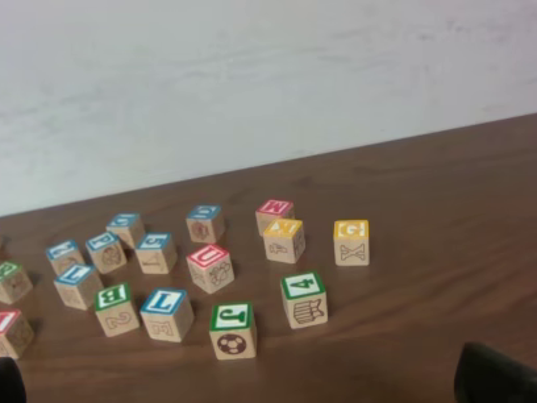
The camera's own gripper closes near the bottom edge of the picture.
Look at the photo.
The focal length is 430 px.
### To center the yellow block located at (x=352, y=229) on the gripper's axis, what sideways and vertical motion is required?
right by 10.9 centimetres, then down by 8.4 centimetres

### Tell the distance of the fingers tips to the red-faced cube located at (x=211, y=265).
approximately 28.8 centimetres

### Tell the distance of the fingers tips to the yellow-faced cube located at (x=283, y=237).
approximately 30.8 centimetres

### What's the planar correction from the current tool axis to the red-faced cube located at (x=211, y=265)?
left by 1.8 centimetres, then down by 11.2 centimetres

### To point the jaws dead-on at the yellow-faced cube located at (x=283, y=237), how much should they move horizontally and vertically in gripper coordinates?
right by 4.9 centimetres, then down by 9.6 centimetres

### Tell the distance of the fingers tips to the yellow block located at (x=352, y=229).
approximately 31.3 centimetres

